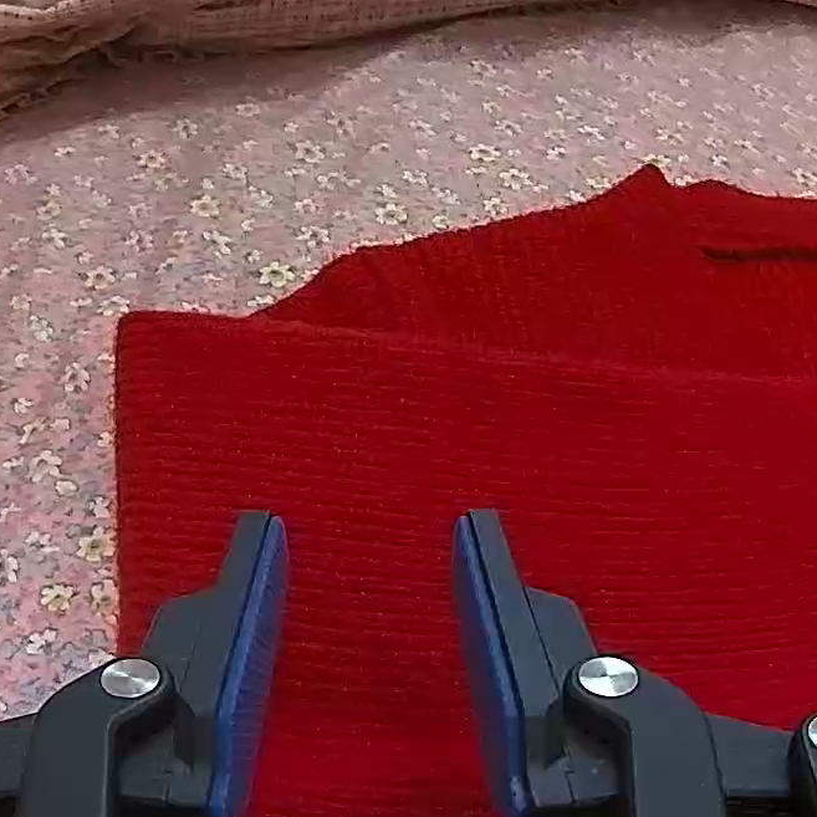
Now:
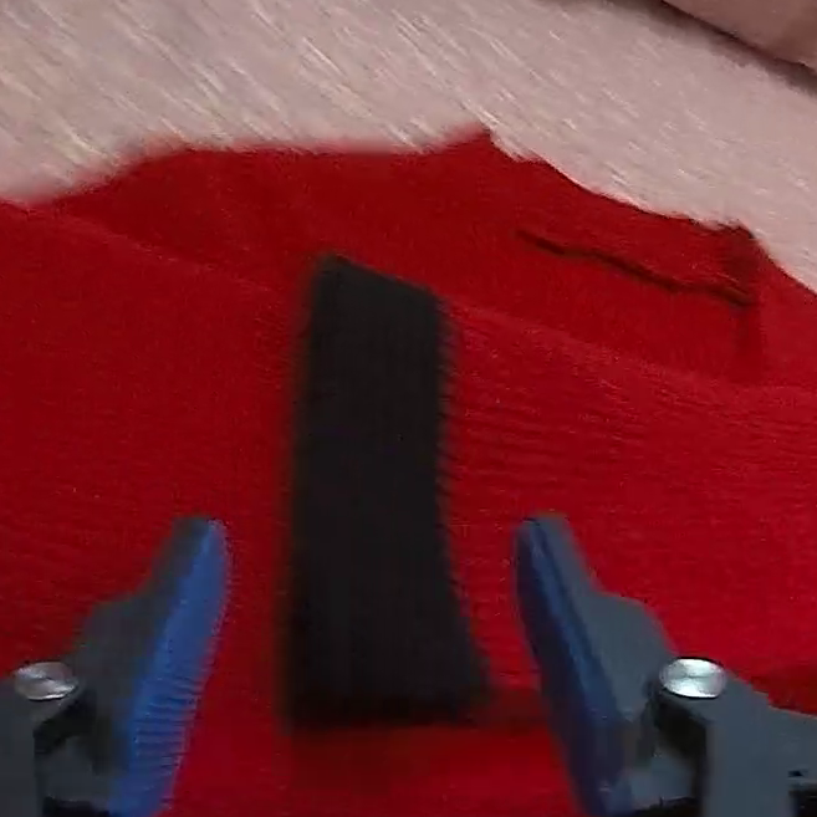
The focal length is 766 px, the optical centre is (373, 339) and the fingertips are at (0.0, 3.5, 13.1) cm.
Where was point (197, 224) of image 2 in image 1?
[384, 309]
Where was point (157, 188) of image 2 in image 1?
[346, 289]
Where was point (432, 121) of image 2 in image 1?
[605, 177]
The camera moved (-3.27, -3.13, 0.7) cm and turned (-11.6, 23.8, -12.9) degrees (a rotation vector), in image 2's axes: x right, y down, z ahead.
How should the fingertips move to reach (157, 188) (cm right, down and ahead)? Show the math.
Match in image 1: (346, 289)
Lens distortion: too large to triangulate
Depth ≈ 19.8 cm
Right of the camera ≈ -5.8 cm
Down from the camera ≈ -4.1 cm
Offset = (right, down, depth) - fingertips = (-5.8, -4.1, 19.8) - (0.0, 3.5, 13.1) = (-5.8, -7.6, 6.7) cm
Between the fingers? no
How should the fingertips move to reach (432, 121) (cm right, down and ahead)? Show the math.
Match in image 1: (605, 177)
Lens distortion: too large to triangulate
Depth ≈ 27.7 cm
Right of the camera ≈ 2.2 cm
Down from the camera ≈ -8.1 cm
Offset = (right, down, depth) - fingertips = (2.2, -8.1, 27.7) - (0.0, 3.5, 13.1) = (2.2, -11.6, 14.6) cm
Between the fingers? no
